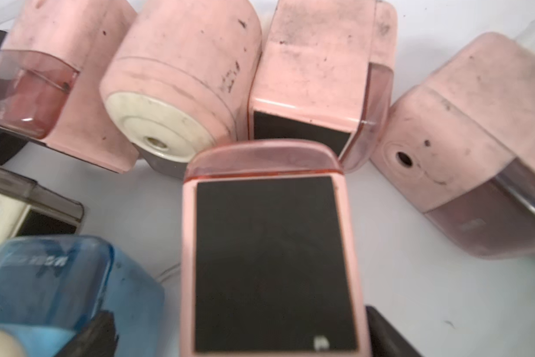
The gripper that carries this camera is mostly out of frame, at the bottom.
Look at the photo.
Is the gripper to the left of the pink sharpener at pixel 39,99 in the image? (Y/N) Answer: N
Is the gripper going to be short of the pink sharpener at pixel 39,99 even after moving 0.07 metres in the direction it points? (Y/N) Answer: N
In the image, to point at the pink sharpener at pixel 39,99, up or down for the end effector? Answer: Up
